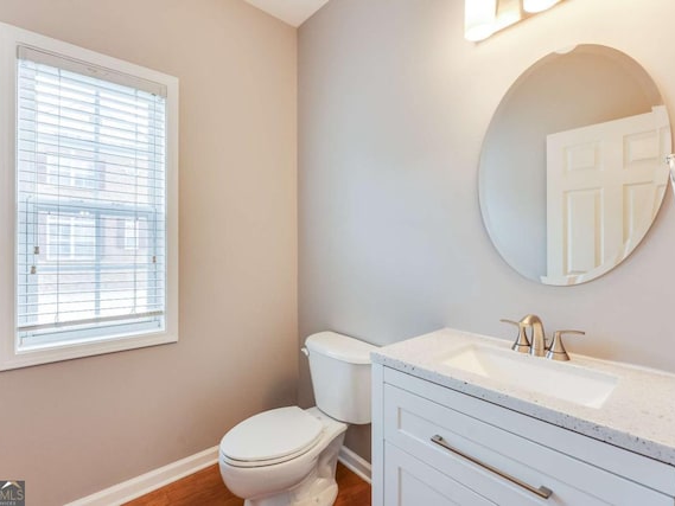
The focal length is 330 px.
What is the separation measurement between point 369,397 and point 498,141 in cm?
121

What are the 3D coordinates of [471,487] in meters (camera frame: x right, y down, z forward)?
(0.34, 0.61, 0.86)

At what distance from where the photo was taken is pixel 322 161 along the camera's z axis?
2004mm

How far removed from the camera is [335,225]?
1.92 metres

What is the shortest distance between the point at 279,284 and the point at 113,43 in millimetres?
1499

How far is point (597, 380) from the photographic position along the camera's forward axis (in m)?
0.94

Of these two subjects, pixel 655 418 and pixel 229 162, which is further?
pixel 229 162

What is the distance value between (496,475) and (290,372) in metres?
1.57

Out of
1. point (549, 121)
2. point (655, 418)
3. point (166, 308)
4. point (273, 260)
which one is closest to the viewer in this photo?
point (655, 418)

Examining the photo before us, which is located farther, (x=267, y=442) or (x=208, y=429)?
(x=208, y=429)

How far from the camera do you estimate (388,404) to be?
1072 millimetres

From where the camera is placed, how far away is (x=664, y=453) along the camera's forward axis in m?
0.59

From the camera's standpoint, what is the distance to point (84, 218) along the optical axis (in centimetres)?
146

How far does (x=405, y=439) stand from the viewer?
1.03m

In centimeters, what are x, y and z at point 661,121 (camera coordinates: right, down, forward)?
(88, -36, 93)

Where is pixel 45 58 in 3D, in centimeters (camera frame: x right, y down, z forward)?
(-122, -81, 135)

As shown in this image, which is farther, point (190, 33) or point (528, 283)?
point (190, 33)

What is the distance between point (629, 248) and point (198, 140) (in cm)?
188

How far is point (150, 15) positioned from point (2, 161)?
97 cm

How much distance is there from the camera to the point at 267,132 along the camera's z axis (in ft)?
6.74

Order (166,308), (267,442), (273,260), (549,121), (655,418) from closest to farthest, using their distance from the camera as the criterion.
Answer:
(655,418), (549,121), (267,442), (166,308), (273,260)

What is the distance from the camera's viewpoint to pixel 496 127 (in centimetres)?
124

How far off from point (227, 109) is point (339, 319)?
1.36m
